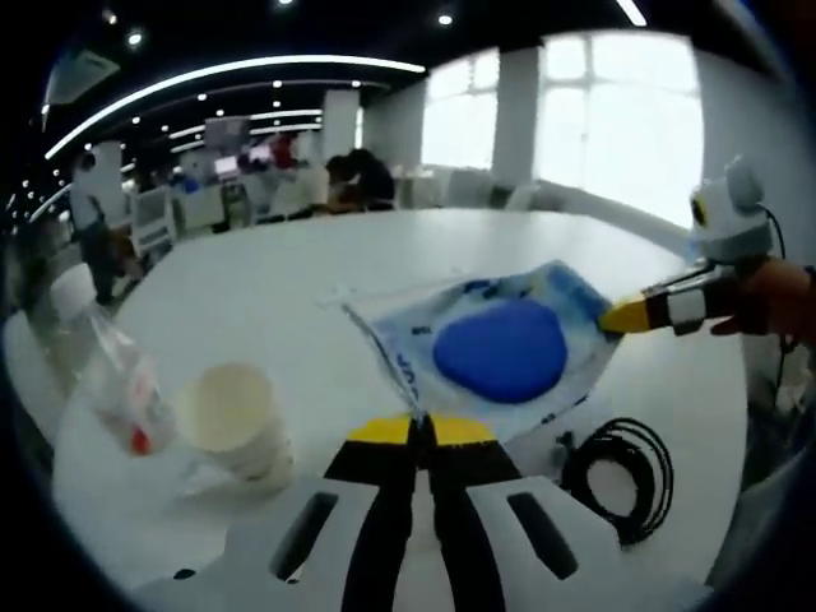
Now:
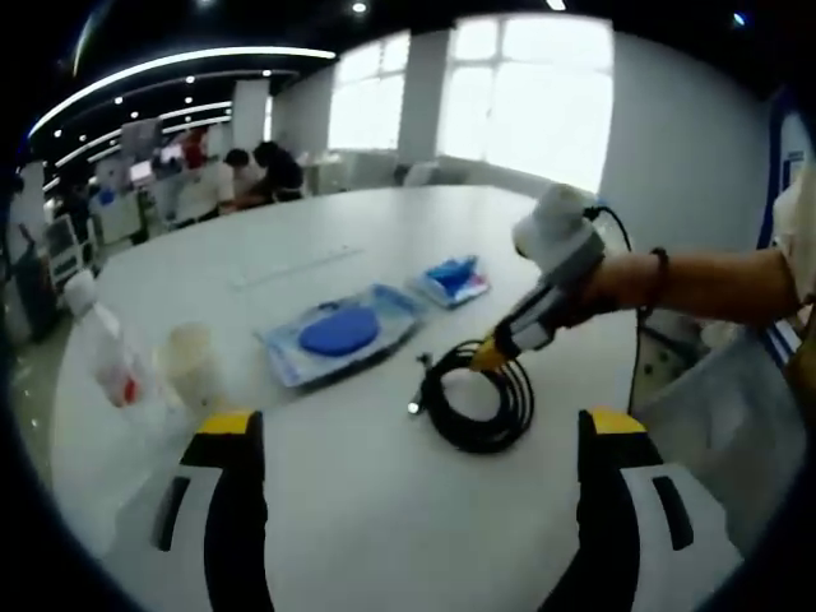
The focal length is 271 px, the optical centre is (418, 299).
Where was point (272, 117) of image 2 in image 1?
[363, 129]
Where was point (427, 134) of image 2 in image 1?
[523, 156]
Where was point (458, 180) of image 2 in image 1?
[556, 207]
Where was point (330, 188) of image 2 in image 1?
[426, 203]
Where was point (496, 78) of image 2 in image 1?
[589, 100]
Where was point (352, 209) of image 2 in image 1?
[456, 228]
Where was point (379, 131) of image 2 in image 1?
[473, 150]
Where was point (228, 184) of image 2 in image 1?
[322, 188]
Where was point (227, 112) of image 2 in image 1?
[317, 120]
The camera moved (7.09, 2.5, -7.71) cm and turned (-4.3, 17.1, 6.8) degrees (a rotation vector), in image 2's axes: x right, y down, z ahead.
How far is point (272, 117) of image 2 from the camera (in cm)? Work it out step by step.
Same point in image 1: (363, 129)
Lens distortion: too large to triangulate
Depth ≈ 444.2 cm
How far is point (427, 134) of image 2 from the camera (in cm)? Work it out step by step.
Same point in image 1: (523, 156)
Lens distortion: too large to triangulate
Depth ≈ 256.7 cm
